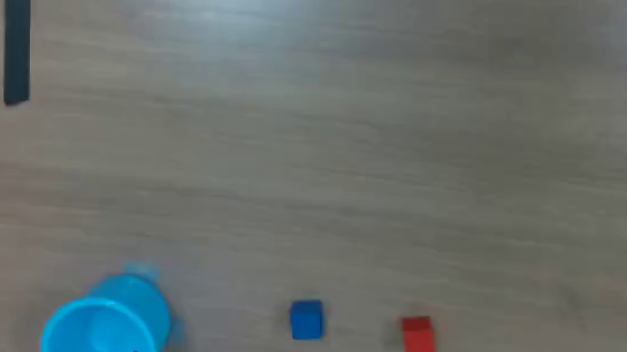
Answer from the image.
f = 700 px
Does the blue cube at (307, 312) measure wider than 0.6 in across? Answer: Yes.
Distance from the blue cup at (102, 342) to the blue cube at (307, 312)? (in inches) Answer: Somewhere around 7.9 in.
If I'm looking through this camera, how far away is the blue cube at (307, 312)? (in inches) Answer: The camera is 24.0 in from the blue cube at (307, 312).
